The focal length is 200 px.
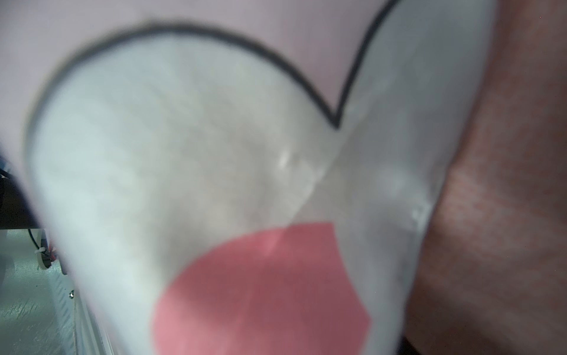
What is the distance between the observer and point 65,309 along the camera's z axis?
268 millimetres

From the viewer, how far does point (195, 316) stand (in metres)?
0.065

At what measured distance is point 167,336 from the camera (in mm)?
67

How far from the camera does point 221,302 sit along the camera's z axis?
2.62 inches

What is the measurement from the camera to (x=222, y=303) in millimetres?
66
